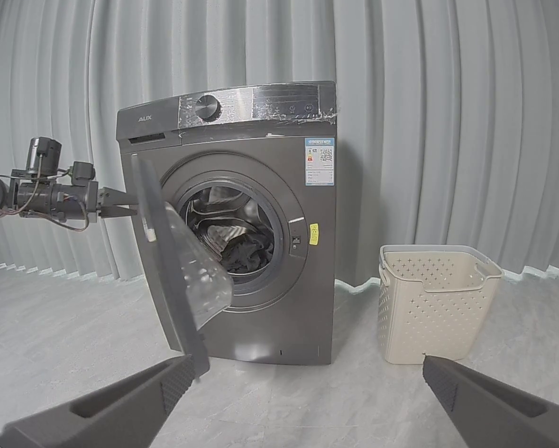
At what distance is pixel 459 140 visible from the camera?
0.964 meters

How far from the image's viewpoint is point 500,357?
24.11 inches

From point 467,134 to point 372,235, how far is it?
68.8cm

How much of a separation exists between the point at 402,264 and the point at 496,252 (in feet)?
2.533

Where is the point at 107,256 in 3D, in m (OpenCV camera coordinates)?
(-1.089, 0.195, 1.384)

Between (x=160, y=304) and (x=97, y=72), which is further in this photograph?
(x=97, y=72)

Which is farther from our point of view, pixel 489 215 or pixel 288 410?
pixel 489 215

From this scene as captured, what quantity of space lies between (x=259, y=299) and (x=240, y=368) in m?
0.296

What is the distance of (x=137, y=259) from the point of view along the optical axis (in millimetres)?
1407

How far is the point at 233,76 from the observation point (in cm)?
100.2

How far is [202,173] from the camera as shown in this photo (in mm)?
616

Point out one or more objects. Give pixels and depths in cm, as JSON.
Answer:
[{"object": "washing machine", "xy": [295, 318], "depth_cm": 69.1}]

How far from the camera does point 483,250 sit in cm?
107.4

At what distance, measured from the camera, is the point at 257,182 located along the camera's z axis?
599 mm

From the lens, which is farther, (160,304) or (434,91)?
(434,91)

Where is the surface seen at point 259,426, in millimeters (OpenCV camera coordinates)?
(-67, 555, 555)

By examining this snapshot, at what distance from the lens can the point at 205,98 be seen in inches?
21.36

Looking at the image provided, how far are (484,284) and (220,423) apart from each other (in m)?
0.867
